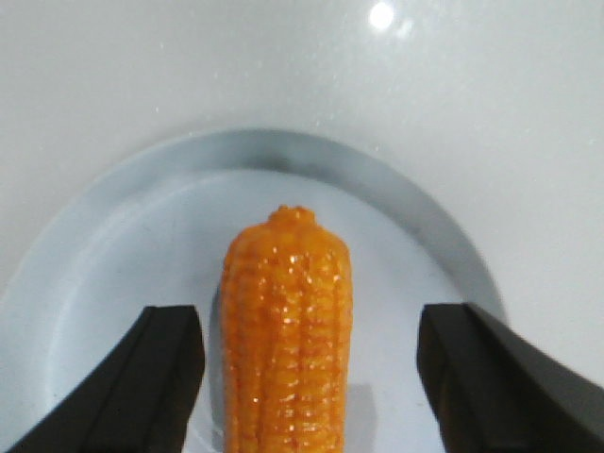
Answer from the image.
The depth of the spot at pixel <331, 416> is 14.0 cm.
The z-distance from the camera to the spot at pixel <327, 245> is 14.2 cm.
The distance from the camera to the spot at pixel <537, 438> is 7.2 cm.
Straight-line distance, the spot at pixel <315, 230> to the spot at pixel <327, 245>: 0.7 cm.
